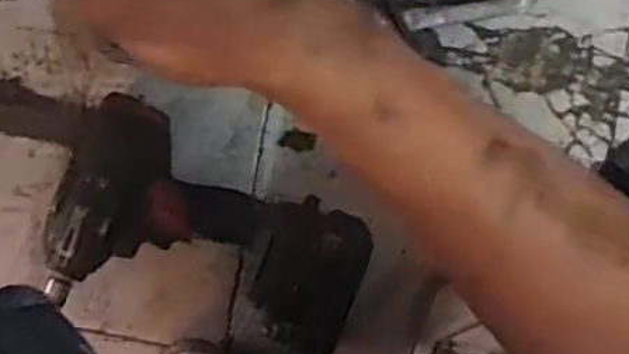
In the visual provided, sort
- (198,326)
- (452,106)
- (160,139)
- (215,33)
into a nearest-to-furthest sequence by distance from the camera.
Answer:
(215,33) < (452,106) < (160,139) < (198,326)

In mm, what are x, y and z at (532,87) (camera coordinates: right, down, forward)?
(189, -77, 735)

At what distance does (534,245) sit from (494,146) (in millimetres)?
38

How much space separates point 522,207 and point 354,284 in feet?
1.310

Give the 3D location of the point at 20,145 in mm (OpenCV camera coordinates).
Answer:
(-268, -29, 749)

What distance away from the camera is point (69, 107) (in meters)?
0.744

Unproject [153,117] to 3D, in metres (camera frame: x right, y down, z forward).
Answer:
(-0.131, -0.049, 0.674)

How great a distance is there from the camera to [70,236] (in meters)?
0.686

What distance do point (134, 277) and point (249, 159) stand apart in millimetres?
144

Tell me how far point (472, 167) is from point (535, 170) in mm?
27

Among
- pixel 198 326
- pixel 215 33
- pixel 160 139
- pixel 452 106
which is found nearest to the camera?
pixel 215 33

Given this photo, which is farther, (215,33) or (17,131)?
(17,131)

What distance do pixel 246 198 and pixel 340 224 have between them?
90 millimetres

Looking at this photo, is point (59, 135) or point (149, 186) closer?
point (149, 186)

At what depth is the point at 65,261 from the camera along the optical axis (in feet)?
2.285

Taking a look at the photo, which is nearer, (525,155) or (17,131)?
(525,155)

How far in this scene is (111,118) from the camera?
679 mm

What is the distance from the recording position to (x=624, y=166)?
41.7cm

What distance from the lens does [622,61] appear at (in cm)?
73.4

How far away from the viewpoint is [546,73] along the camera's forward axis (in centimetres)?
73.4

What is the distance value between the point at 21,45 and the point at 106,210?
0.589 feet

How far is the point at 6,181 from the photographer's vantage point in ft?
2.439

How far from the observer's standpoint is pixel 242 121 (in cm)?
74.1
